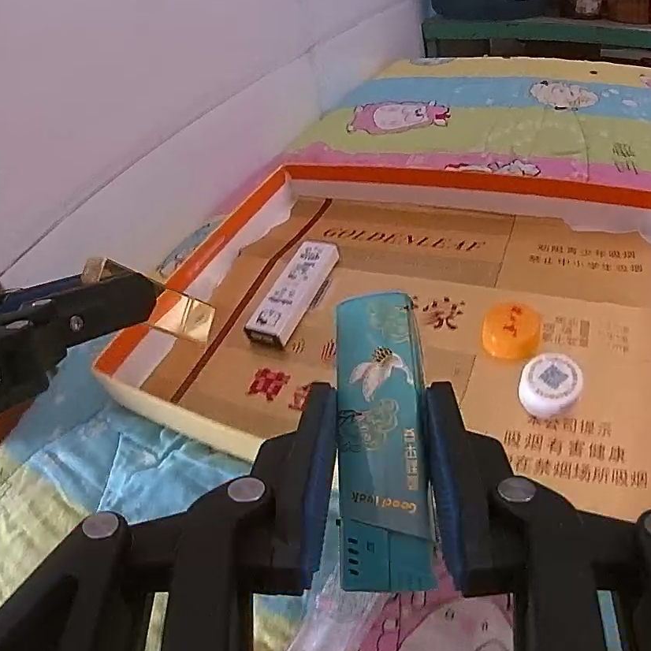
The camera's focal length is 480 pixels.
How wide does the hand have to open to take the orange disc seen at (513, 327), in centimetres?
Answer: 3cm
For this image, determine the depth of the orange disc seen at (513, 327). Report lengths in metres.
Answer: 0.24m
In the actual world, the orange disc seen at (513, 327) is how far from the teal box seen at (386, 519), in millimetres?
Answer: 151mm
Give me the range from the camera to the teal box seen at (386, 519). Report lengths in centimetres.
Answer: 10cm
